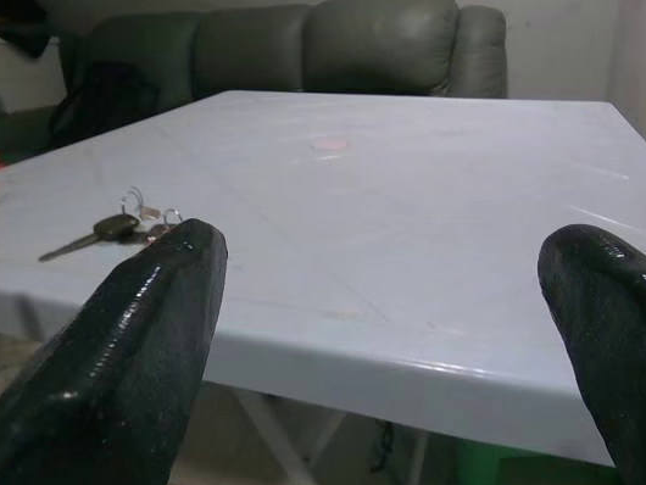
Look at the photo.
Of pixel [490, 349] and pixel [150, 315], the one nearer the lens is pixel [150, 315].
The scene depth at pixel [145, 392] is 6.7 centimeters.
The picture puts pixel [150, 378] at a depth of 6.8 centimeters.
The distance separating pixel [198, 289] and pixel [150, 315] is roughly 1.7 centimeters.
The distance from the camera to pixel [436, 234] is 37.1 centimeters.
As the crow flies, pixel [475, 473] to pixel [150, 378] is 98.9 centimeters.
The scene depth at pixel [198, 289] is 8.5 centimeters.
